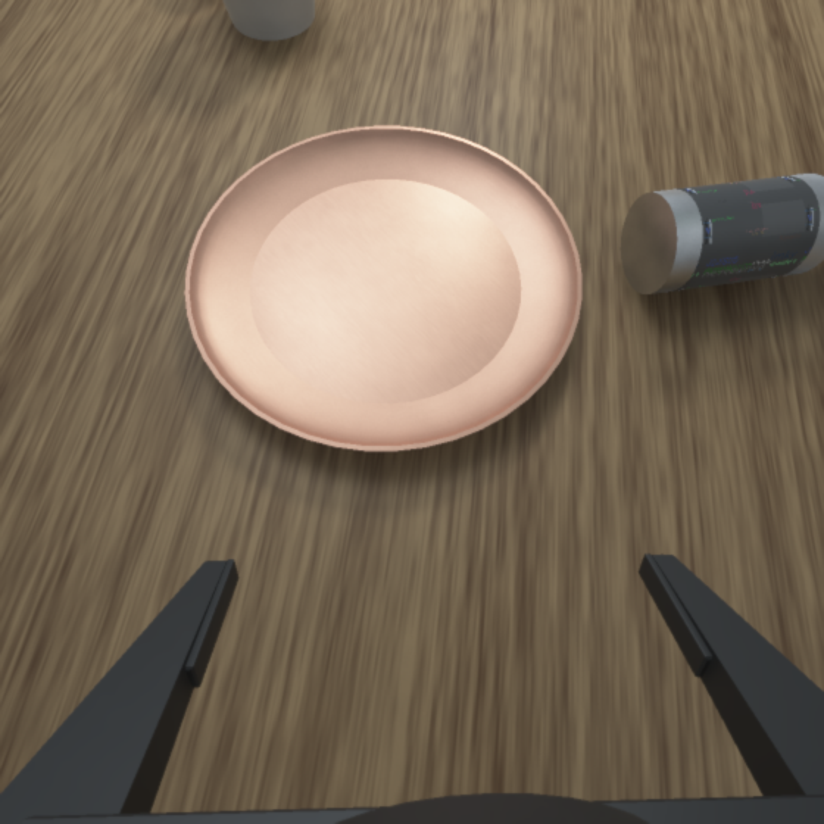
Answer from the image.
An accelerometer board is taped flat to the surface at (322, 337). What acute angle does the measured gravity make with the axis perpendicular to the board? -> 0°
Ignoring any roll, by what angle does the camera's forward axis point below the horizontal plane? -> 68°
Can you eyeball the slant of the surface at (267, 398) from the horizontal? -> 28°
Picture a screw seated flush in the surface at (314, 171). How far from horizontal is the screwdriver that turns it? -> 68°
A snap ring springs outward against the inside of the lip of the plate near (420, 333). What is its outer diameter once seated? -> 24 cm
